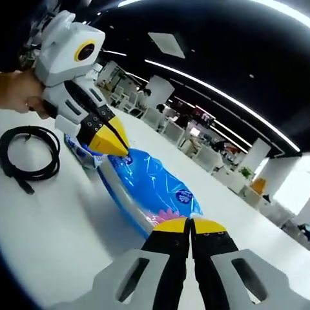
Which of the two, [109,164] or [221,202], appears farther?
[221,202]

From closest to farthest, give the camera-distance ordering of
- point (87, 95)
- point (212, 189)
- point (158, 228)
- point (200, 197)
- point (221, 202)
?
point (158, 228), point (87, 95), point (200, 197), point (221, 202), point (212, 189)

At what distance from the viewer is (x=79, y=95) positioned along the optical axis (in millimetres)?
149

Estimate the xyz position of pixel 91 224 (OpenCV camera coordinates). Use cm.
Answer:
(-8.7, 8.6, 14.6)

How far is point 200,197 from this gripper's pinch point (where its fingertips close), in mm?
346

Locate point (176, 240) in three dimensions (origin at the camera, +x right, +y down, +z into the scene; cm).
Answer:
(1.1, 5.3, 7.2)

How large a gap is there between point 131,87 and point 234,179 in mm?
4694

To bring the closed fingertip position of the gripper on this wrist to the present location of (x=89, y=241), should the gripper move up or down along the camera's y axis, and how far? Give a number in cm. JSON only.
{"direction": "down", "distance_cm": 4.0}

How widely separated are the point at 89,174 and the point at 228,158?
4.99 metres

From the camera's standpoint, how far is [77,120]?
0.13m

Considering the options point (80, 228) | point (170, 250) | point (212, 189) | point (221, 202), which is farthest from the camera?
point (212, 189)

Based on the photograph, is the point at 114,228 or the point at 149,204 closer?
the point at 149,204

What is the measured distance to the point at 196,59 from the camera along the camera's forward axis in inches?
123.52

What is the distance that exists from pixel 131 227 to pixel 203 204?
0.29 meters

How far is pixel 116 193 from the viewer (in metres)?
0.15

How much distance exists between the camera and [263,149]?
3918 millimetres

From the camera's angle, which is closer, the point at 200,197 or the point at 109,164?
the point at 109,164

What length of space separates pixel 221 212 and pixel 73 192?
1.461 feet

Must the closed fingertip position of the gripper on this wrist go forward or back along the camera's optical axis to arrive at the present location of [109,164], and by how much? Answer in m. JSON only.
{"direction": "forward", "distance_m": 0.045}

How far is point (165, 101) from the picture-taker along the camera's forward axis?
4740mm

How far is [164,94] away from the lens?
4.73 meters

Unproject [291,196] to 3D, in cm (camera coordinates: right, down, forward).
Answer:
(309.2, 101.8, 186.8)

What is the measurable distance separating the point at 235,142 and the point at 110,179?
202.98 inches

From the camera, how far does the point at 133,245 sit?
6.02 inches

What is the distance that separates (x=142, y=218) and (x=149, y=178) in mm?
47

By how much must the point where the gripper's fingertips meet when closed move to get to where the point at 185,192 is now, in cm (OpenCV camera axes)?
(-0.8, -1.5, 2.5)

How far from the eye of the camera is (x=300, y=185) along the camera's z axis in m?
1.77
